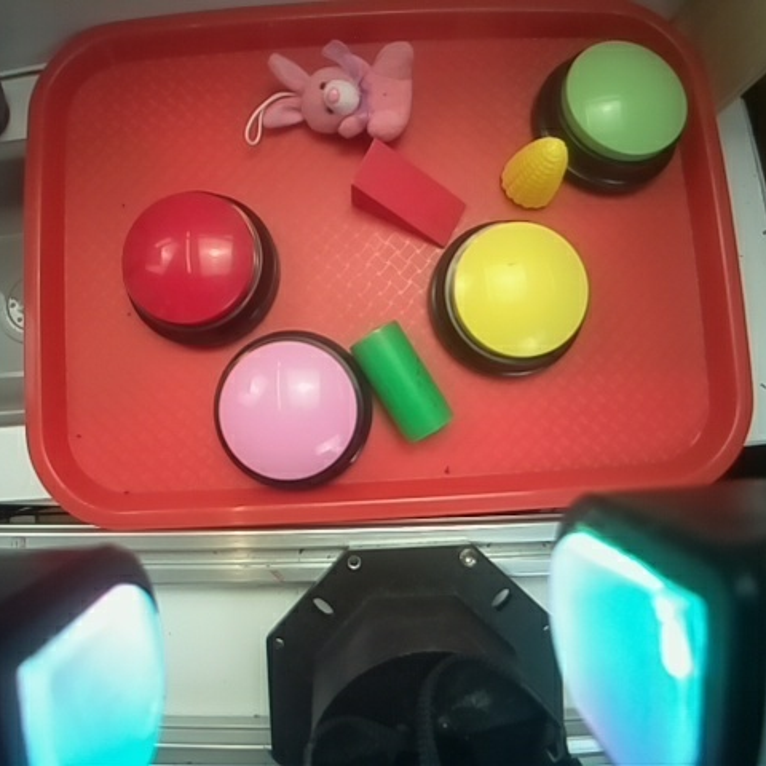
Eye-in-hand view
- The yellow-domed button — how wide is it in reality in mm?
= 72
- Compute the depth of the pink plush bunny in camera coordinates. (in mm)
= 280
- how long is the small solid red wedge block actually, not in the image
(in mm)
= 64
- Estimate the distance between the camera and the yellow corn-shaped cone. (in mm)
= 277
- 70 mm: is the small solid red wedge block wider than that?
= no
- The yellow corn-shaped cone at (535, 171) and the small solid red wedge block at (407, 192): distance in mm?
= 69
- What's the camera's distance to the yellow-domed button in mm?
= 273
- Does a 70 mm opening suffice to grasp the yellow corn-shaped cone across its width?
= yes
